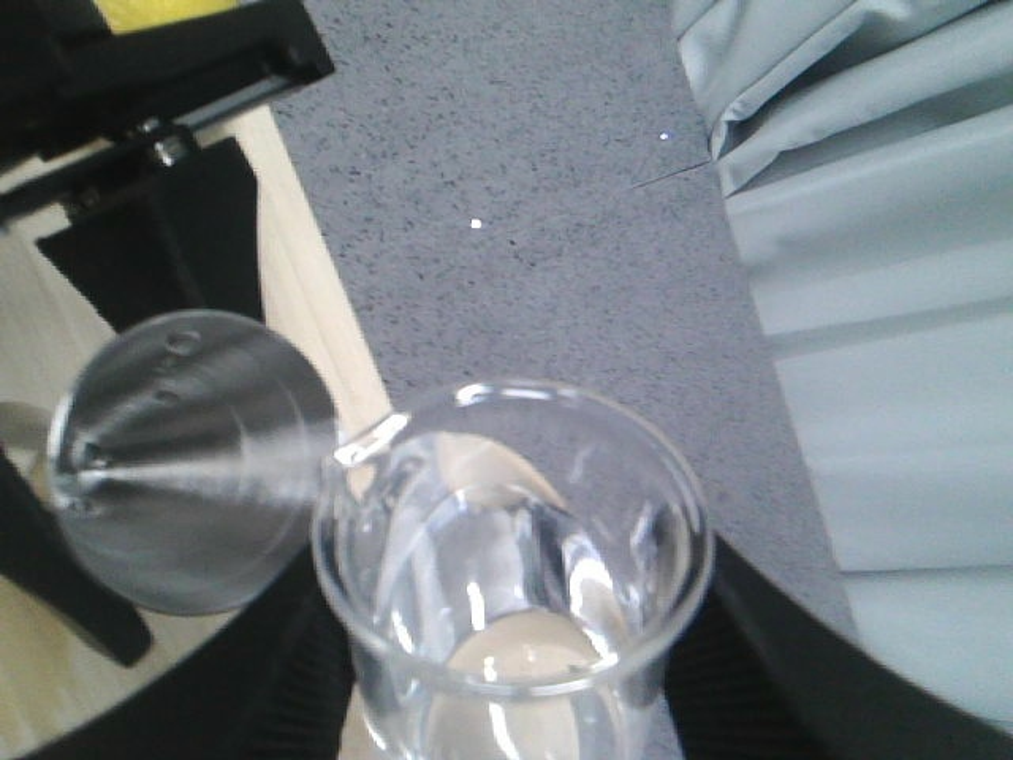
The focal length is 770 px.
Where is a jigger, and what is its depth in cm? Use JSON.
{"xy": [181, 459], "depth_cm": 13.5}
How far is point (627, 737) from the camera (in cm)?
11.6
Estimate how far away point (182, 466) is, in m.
0.135
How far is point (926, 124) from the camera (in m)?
0.443
